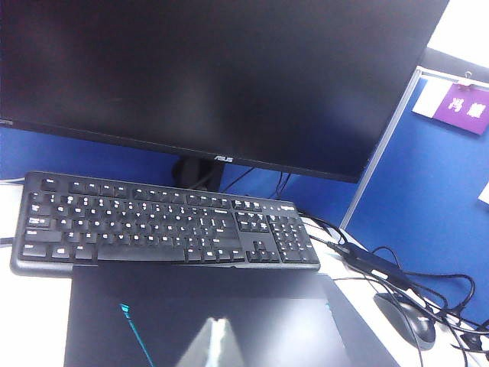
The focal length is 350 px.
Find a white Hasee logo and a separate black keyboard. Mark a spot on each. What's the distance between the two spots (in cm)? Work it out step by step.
White Hasee logo: at (223, 158), depth ≈ 53.2 cm
Separate black keyboard: at (77, 219), depth ≈ 43.4 cm
Gap in the image plane ≈ 19.3 cm
Depth gap = 53.2 - 43.4 = 9.8 cm
Straight-line distance = √(gap in the image plane² + depth gap²) = √(19.3² + 9.8²) = 21.6 cm
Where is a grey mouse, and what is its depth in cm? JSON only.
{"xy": [423, 326], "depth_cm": 49.5}
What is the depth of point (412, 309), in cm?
51.9
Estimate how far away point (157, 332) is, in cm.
33.5
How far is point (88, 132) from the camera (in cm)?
43.0
